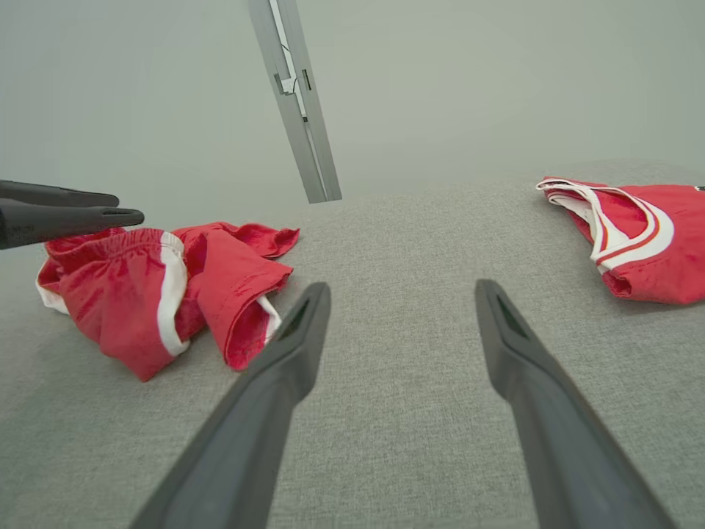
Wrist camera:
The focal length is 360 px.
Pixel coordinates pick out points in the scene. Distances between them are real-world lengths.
direct distance point (66, 119)–point (463, 410): 91 centimeters.
straight-line distance point (230, 38) to point (681, 322): 74 centimeters.
depth diff point (360, 96) - point (681, 322): 47 centimeters.
